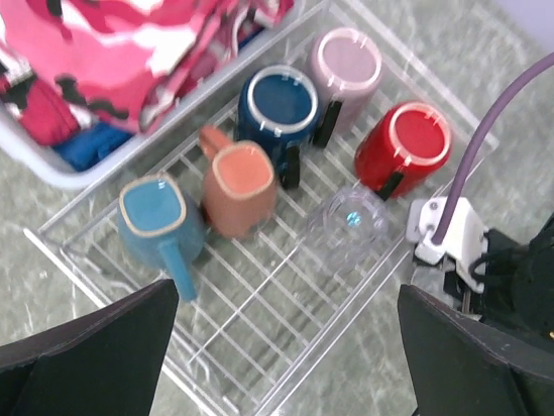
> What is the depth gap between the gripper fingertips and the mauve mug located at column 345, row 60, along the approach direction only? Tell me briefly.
Around 33.7 centimetres forward.
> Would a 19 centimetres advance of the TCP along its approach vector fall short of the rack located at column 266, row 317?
No
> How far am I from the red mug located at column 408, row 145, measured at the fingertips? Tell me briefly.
About 31.2 centimetres straight-line.
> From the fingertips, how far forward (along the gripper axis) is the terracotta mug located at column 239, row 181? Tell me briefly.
Roughly 18.2 centimetres.
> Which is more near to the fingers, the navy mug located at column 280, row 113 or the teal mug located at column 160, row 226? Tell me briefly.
Nearer: the teal mug
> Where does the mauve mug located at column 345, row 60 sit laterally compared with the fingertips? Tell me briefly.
About 4.7 centimetres right.
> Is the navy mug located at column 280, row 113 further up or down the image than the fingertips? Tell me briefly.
The navy mug located at column 280, row 113 is further up in the image.
